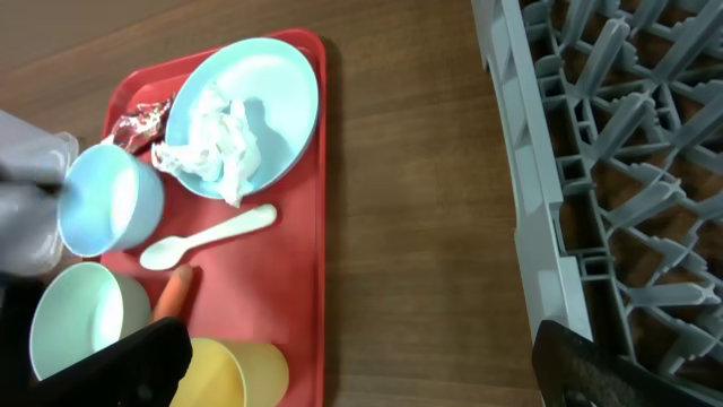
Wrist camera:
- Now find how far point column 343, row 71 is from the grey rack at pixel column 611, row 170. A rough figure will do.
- Best guess: 26 cm.
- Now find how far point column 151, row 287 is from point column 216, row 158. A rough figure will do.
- Best guess: 15 cm.
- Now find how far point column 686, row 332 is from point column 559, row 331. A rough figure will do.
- Best guess: 22 cm.
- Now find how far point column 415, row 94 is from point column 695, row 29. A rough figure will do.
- Best guess: 20 cm.
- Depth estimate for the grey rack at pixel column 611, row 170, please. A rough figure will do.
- 28 cm or so.
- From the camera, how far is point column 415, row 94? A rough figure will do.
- 35 cm or so.
